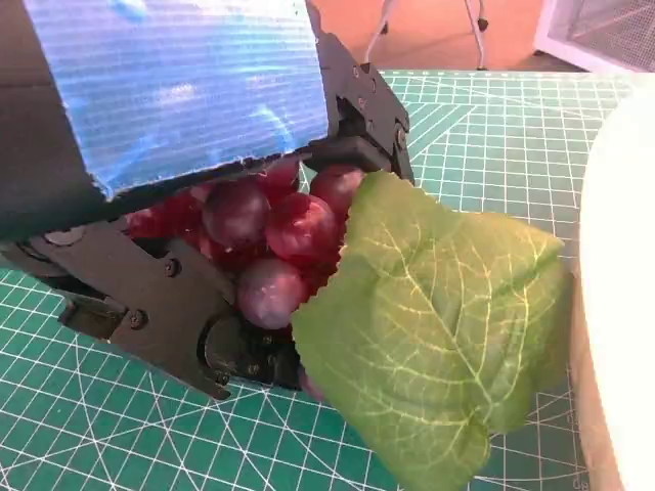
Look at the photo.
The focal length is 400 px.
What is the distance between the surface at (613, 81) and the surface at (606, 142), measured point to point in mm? 191
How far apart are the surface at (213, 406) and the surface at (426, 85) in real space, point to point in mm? 231
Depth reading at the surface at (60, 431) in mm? 135
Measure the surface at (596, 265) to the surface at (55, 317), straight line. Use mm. 189
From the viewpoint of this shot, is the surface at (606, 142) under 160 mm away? Yes.
